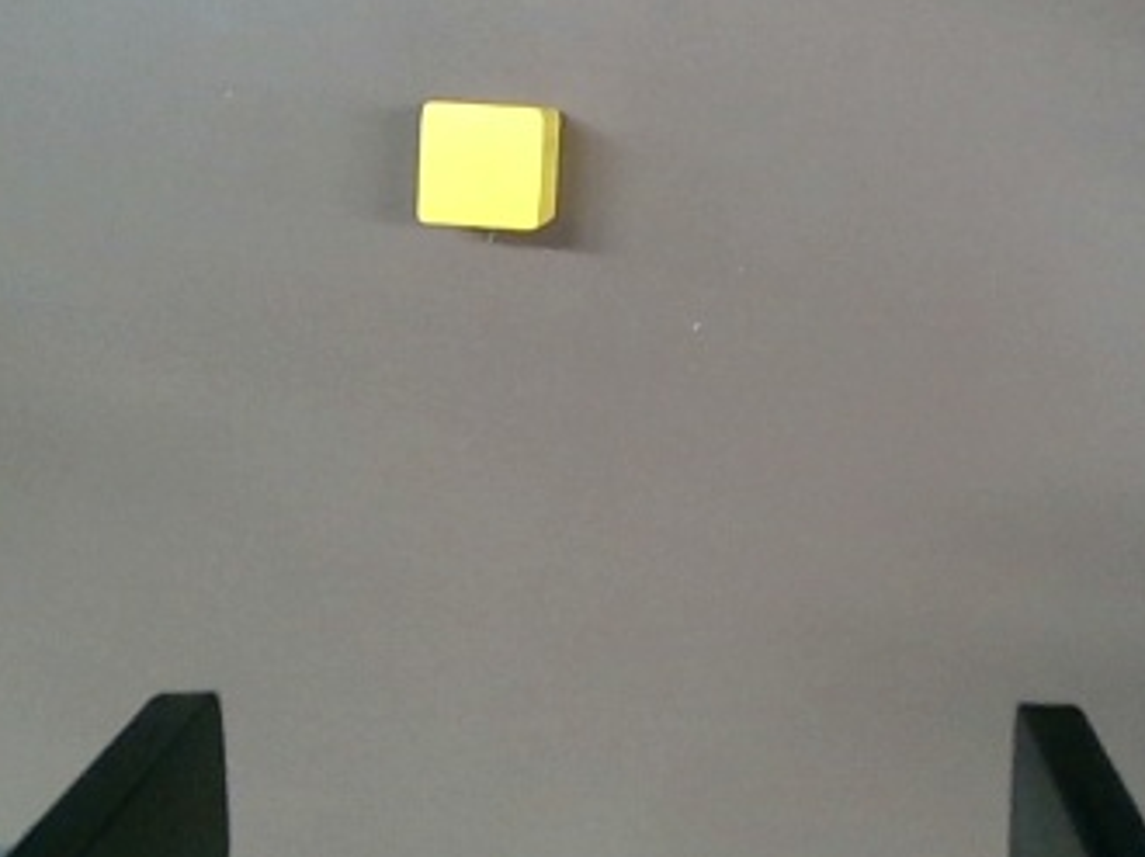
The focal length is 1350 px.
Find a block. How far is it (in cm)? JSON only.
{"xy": [490, 171], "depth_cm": 54.6}
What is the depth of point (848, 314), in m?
0.595
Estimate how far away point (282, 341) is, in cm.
60.3
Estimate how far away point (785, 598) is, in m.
0.608
